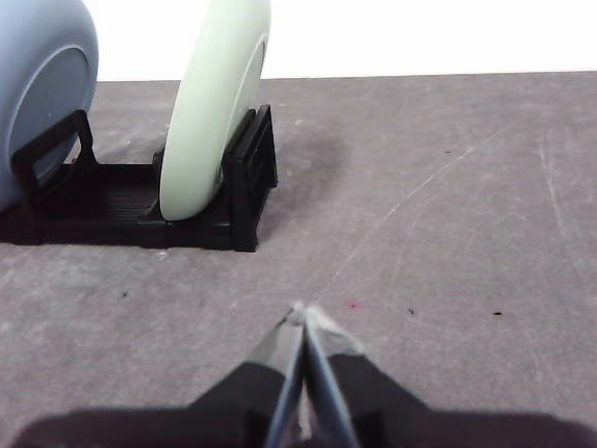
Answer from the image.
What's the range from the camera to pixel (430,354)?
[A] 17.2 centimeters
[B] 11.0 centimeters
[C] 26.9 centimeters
[C]
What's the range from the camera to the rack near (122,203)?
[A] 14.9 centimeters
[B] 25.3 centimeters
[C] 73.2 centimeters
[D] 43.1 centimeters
[D]
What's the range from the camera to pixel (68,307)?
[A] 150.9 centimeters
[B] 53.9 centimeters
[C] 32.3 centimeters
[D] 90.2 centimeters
[C]
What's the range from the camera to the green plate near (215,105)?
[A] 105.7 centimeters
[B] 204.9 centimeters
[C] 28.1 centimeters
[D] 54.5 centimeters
[C]
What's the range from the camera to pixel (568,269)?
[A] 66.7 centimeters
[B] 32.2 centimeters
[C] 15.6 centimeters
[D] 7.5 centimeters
[B]
